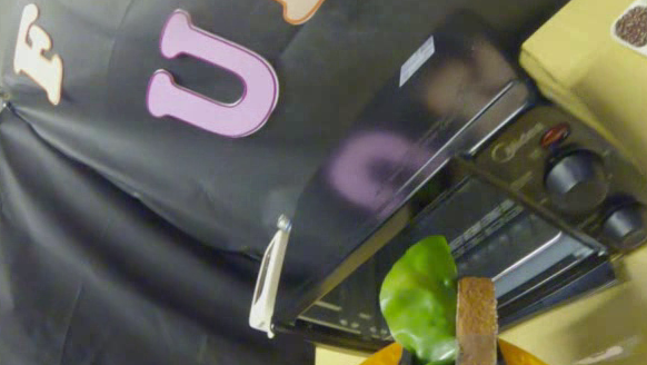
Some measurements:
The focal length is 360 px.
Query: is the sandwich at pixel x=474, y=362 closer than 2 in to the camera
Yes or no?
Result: no
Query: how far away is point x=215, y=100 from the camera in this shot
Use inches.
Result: Its depth is about 29.1 in.
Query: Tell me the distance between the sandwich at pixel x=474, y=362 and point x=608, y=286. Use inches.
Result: Around 8.1 in.
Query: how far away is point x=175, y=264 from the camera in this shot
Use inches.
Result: I'd estimate 36.2 in.
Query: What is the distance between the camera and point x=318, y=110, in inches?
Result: 28.4 in.
